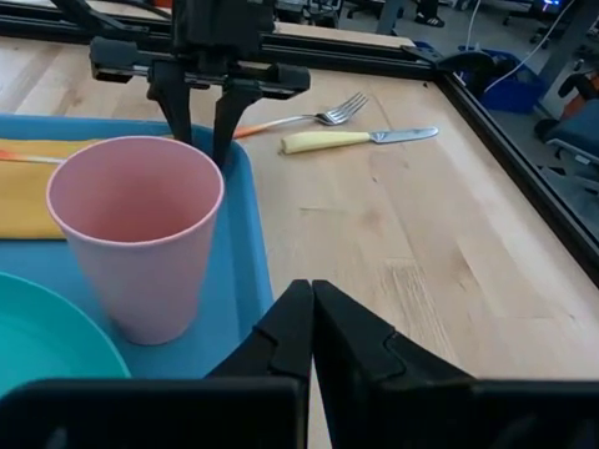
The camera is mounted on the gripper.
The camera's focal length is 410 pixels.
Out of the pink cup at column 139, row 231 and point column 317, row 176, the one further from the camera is point column 317, row 176.
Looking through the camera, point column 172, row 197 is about 0.24 m away.
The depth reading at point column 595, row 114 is 1.71 m.
